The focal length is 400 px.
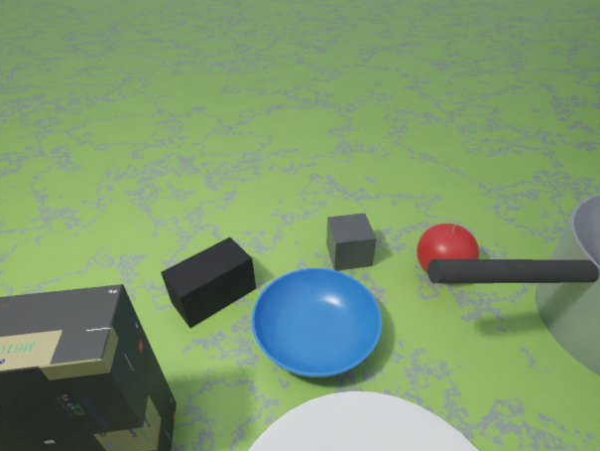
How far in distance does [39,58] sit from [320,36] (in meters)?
0.891

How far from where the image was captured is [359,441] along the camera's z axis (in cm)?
36.5

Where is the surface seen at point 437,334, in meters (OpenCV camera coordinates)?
(0.158, 0.124, 0.458)

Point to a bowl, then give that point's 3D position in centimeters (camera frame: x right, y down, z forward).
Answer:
(316, 322), at (2.0, 11.3, 46.9)

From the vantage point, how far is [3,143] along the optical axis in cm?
82.0

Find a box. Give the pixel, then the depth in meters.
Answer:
(209, 281), 0.450 meters

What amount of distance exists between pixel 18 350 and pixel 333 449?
26.3cm

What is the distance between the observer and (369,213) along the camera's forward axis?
0.628 metres

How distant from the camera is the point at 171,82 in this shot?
1.059m

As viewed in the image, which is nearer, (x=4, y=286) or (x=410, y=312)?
(x=410, y=312)

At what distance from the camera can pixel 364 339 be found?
1.436ft

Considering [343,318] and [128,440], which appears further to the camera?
[343,318]

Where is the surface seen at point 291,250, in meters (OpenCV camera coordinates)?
(-0.012, 0.036, 0.566)

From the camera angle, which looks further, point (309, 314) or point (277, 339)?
point (309, 314)

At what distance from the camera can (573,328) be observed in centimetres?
42.1

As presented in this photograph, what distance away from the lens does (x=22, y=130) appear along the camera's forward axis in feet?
2.829

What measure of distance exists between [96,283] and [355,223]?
34.8cm

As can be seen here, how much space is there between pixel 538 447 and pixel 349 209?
0.380 meters

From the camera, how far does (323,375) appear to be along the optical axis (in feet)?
1.260

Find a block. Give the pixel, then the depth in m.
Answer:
(350, 241), 0.503 m
